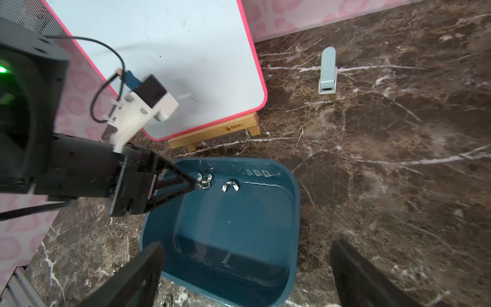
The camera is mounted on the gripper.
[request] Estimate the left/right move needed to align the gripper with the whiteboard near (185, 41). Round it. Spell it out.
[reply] left nine centimetres
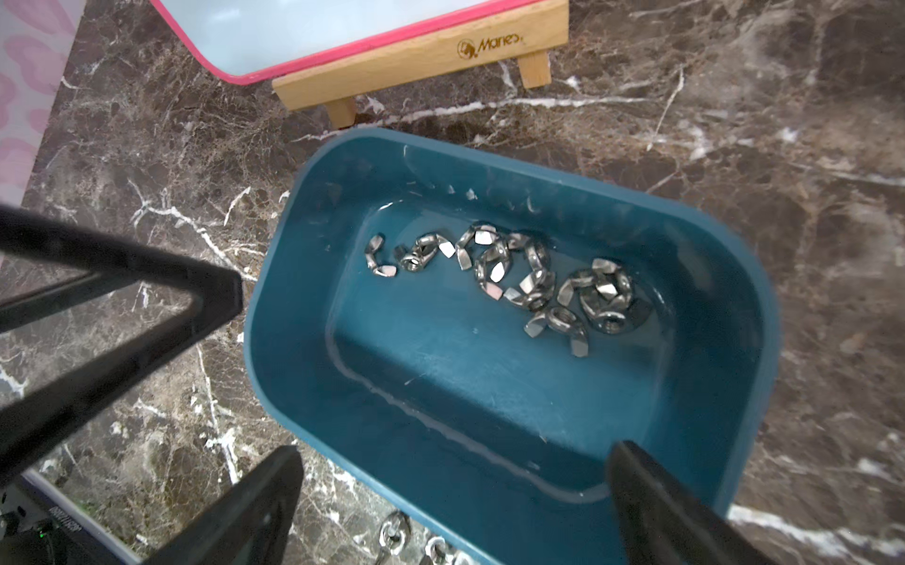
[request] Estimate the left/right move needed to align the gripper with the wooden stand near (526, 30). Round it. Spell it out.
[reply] right four centimetres
